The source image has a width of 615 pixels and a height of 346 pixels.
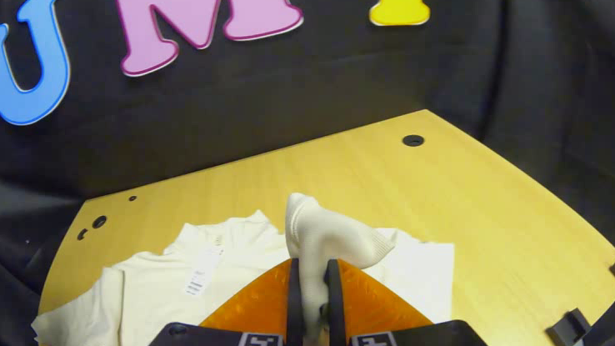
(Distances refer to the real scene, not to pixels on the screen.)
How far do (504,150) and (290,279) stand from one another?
0.85m

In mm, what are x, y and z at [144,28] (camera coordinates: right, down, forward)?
(-299, -287, 349)

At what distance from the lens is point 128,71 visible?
0.40 meters

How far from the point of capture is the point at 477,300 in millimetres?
266

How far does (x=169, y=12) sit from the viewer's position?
34.5 cm

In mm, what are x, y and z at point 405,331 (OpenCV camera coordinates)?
(32, 60, 69)

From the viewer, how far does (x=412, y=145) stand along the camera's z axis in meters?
0.61

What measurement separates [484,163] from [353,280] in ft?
1.72

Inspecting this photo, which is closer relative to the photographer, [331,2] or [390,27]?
[331,2]

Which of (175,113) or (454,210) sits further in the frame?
(175,113)

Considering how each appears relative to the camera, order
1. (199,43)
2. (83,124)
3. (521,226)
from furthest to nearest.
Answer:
(83,124), (199,43), (521,226)

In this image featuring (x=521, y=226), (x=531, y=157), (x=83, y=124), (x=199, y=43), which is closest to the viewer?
(x=521, y=226)

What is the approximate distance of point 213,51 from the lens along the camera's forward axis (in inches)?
17.15

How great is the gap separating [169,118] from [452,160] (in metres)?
0.63

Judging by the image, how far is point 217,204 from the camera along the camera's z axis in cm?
56.1

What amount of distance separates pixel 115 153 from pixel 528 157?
1.16 m

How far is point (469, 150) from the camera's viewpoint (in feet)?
1.77

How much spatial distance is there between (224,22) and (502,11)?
30.13 inches

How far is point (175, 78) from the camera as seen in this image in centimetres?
45.3

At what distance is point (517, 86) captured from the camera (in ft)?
1.83

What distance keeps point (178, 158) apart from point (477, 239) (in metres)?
0.67

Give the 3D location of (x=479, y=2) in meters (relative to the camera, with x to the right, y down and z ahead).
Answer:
(0.488, -0.522, 0.478)

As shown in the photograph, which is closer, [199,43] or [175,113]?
[199,43]
